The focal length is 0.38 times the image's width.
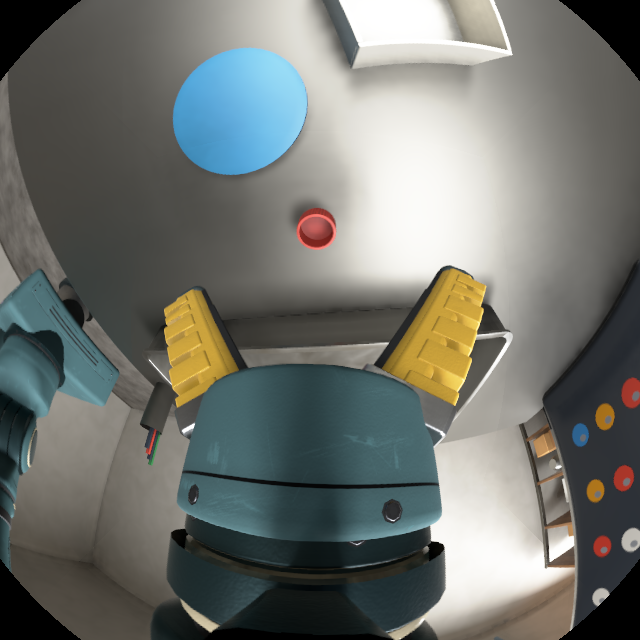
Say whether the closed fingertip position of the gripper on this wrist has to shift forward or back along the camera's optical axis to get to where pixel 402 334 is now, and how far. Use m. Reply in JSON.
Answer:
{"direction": "back", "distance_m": 0.042}

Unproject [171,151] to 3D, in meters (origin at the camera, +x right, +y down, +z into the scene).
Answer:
(-0.127, -0.145, 0.143)

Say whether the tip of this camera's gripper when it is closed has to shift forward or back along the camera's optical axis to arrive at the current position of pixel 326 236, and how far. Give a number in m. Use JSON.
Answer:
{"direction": "forward", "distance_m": 0.085}

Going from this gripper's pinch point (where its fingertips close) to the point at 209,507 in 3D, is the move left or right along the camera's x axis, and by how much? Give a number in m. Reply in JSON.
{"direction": "left", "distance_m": 0.018}

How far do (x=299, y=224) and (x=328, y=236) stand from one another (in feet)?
0.104

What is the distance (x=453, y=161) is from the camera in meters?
0.146

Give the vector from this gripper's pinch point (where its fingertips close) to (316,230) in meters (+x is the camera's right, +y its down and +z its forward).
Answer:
(-0.003, -0.067, 0.081)

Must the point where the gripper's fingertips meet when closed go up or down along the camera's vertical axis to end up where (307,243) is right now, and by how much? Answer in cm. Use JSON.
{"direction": "up", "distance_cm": 5.3}

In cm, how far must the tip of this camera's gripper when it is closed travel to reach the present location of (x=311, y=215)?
9.0

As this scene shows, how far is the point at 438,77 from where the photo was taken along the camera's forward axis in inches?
3.84

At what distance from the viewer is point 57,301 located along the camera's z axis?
0.809 ft

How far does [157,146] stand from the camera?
0.137 meters

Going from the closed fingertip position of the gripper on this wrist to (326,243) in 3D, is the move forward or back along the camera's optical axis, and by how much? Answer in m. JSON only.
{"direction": "forward", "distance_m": 0.075}

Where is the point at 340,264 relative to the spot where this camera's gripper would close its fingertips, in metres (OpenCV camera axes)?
(0.020, -0.042, 0.107)

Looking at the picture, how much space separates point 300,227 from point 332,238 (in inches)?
1.16

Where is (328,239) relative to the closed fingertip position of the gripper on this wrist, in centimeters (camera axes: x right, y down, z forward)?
(0.7, -5.7, 7.8)

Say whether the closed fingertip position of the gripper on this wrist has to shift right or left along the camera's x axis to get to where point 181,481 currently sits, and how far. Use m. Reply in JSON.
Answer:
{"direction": "left", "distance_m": 0.030}

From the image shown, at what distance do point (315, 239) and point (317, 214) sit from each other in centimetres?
3.3

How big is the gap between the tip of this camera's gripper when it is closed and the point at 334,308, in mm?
146

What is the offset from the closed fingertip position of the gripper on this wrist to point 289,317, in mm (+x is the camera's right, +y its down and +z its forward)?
(-34, 8, 146)
